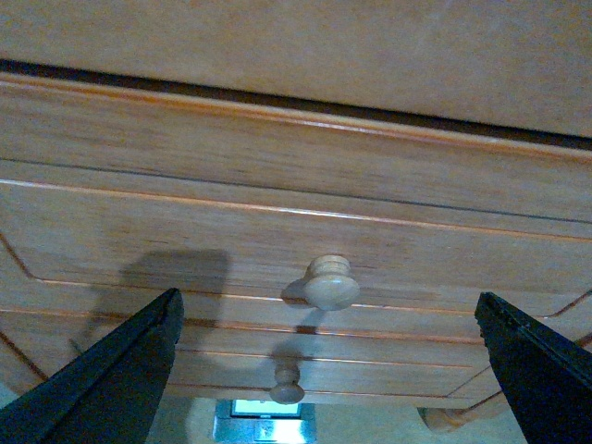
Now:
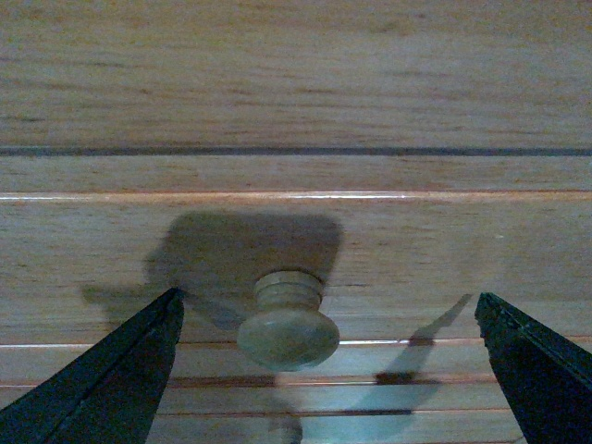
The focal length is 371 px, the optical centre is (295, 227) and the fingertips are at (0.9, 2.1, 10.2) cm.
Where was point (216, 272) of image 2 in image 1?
[293, 251]
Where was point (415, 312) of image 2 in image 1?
[398, 287]
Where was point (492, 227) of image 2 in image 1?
[445, 242]
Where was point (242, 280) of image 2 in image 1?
[305, 258]
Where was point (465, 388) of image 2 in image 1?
[416, 344]
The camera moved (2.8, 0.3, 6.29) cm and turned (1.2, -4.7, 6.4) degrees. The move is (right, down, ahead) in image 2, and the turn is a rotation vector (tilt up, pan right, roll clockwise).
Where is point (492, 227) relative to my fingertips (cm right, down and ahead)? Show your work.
In image 1: (445, 242)
Lens distortion: small
Without the rotation = (445, 242) rotated by (-1.2, 4.7, -6.4) degrees = (483, 231)
Disparity in x = 483 - 492 = -9 px, too small to triangulate
Depth ~ 8.3 cm
Right of the camera = (x - centre x) * depth / focal length = (492 - 295) * 8.3 / 371 = 4.4 cm
Down from the camera = (y - centre y) * depth / focal length = (227 - 227) * 8.3 / 371 = 0.0 cm
Offset = (right, down, depth) - fingertips = (4.4, 0.0, 8.3) - (0.9, 2.1, 10.2) = (3.5, -2.1, -1.9) cm
Between the fingers? no
